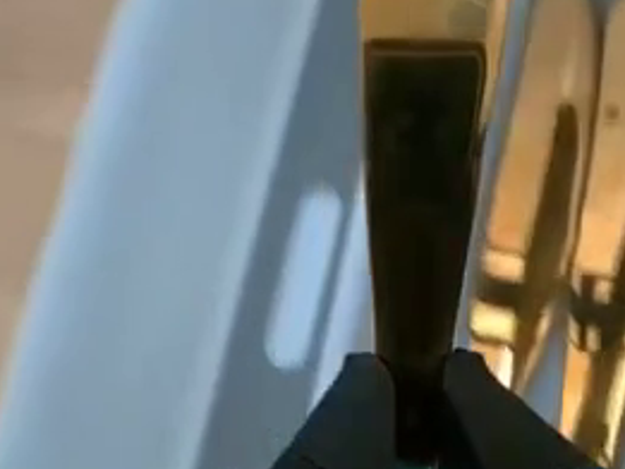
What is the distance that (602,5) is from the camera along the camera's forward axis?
0.546 feet

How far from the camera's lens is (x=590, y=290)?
0.492 ft

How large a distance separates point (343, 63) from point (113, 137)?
0.202 feet

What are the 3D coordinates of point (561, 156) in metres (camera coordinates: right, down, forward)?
(0.052, -0.016, 0.160)

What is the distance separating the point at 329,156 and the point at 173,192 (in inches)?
1.53

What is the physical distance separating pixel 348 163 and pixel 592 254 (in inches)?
2.44

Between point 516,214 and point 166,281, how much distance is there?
0.077 meters

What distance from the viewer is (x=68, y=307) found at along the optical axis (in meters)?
0.157

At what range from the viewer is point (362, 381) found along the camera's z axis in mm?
94

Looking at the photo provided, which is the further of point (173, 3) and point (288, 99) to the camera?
point (288, 99)

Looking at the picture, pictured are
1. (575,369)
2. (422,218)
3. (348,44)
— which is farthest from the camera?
(348,44)

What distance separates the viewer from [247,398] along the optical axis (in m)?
0.181

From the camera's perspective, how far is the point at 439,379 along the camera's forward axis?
0.094 meters

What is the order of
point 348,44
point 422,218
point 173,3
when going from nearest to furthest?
point 422,218 → point 173,3 → point 348,44

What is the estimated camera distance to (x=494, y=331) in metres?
0.157

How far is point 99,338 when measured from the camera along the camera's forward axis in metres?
0.162

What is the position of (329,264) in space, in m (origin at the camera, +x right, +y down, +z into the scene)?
(0.004, 0.007, 0.182)

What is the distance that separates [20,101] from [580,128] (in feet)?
0.578

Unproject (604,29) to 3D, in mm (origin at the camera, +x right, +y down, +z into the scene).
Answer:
(62, -44, 164)

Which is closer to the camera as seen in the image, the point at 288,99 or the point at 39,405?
the point at 39,405

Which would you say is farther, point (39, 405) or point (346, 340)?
point (346, 340)

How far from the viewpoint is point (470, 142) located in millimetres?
78
